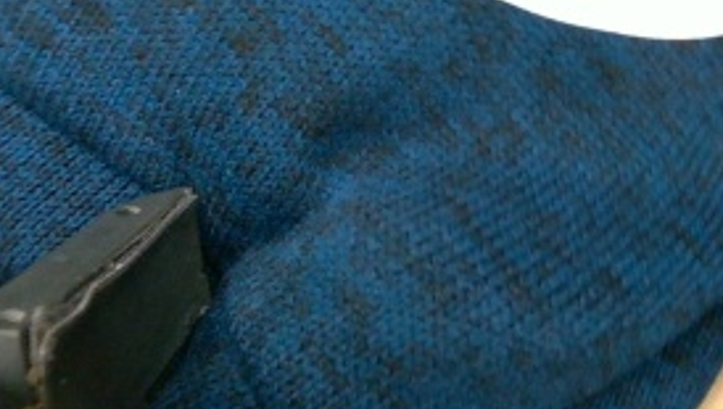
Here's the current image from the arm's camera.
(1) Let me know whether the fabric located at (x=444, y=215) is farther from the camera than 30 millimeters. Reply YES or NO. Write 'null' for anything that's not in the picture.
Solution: YES
